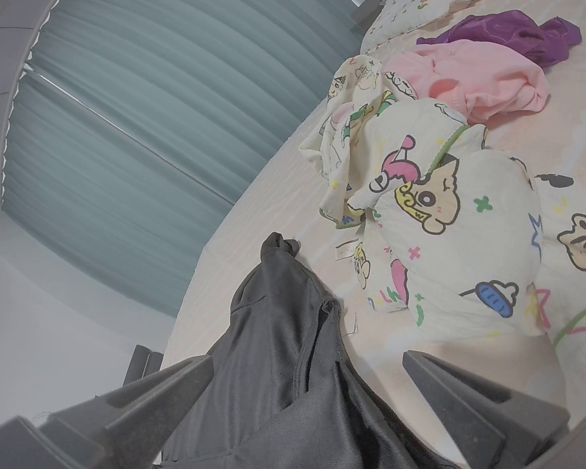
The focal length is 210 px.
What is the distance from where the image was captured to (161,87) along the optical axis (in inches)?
44.83

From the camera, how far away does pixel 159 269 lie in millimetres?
1885

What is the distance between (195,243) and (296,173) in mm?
1566

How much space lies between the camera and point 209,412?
244 mm

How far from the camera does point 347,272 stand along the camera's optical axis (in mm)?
209

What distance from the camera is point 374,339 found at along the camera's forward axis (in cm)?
14.3

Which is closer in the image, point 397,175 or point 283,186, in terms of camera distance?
point 397,175

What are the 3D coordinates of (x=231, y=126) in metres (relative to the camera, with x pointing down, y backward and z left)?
(-0.757, -1.361, 0.433)

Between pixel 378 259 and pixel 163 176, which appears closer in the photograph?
pixel 378 259

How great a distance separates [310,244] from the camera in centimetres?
29.9

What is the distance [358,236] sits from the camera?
20.2 centimetres

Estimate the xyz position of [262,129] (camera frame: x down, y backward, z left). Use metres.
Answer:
(-0.742, -1.399, 0.219)

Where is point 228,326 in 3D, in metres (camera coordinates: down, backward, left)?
(0.175, -0.372, 0.127)

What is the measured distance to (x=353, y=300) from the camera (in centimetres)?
18.2

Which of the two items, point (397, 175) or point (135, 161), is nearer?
point (397, 175)

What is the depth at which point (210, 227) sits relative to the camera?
175.0 cm

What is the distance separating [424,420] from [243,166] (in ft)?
5.284

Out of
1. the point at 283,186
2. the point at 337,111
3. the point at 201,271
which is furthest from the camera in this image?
the point at 201,271

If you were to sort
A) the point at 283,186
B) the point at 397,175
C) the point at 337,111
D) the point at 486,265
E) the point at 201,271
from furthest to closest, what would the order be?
the point at 201,271 > the point at 283,186 > the point at 337,111 > the point at 397,175 > the point at 486,265

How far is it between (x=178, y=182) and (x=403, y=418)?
1.805 meters

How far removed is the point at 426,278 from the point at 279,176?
65.7 centimetres

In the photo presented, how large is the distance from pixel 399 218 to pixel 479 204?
1.84 inches

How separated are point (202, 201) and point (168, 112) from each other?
2.350 feet
